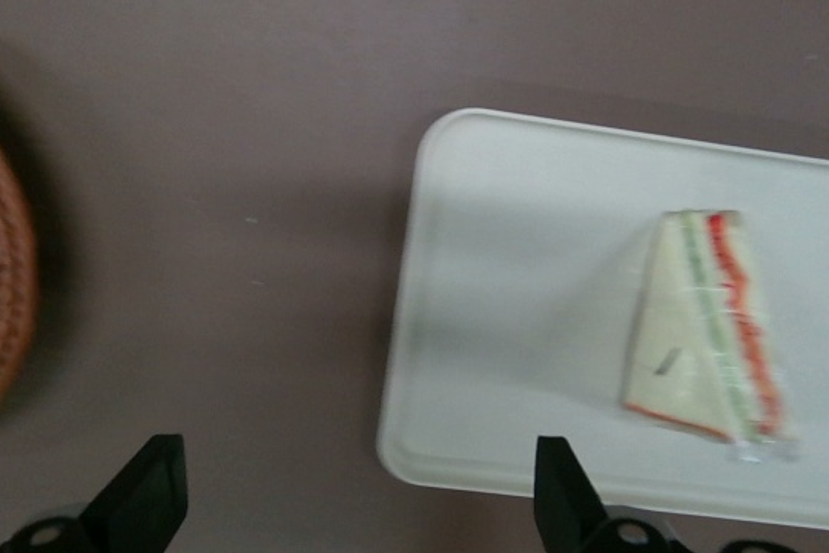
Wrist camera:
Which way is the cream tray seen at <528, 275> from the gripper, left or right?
right
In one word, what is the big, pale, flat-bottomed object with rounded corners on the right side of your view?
Tray
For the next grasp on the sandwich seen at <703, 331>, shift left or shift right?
right
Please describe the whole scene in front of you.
You are looking at a grey-brown surface with a white, rounded-corner tray on the right, holding a clear-wrapped sandwich wedge with green and red layers. Part of a reddish-brown, woven-looking object shows at the left edge. Two black gripper fingers reach in from the bottom of the view.
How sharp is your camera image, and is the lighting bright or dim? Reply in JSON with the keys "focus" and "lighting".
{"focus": "slightly blurry", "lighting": "dim"}
